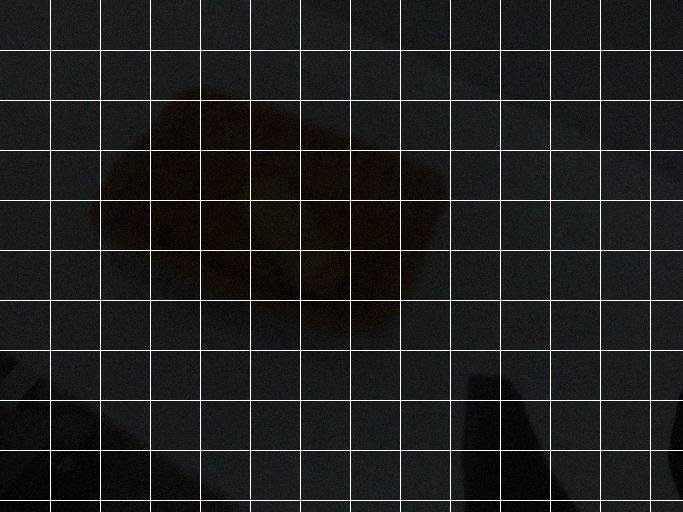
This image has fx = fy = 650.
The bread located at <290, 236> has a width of 6.1 centimetres.
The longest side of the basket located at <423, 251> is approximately 29.3 centimetres.
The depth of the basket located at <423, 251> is 58.0 centimetres.
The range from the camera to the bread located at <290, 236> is 61.5 centimetres.
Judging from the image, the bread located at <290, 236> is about 14.6 centimetres long.
